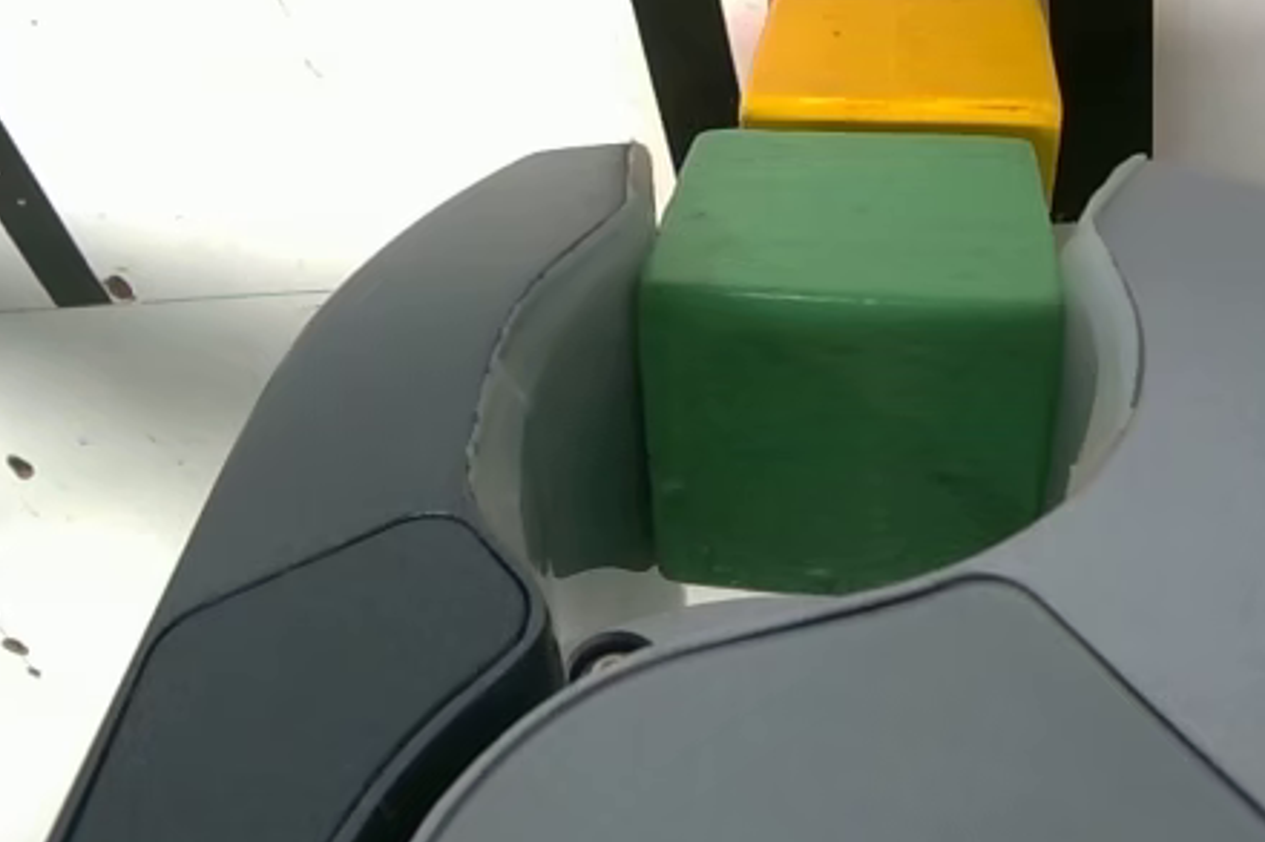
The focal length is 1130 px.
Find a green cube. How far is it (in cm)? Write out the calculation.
Position in the image: (895, 452)
Edges: (642, 360), (1059, 360)
Apparent span = 1059 - 642 = 417 px
Real span ≈ 3.8 cm
Distance from the camera = focal length × real span / apparent span = 1130 × 3.8 / 417 = 10.3 cm
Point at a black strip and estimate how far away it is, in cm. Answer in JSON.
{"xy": [24, 222], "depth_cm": 30.0}
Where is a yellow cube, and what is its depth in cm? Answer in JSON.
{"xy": [953, 58], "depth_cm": 14.7}
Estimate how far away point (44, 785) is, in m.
0.507
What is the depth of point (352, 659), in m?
0.067
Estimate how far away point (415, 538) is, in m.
0.074
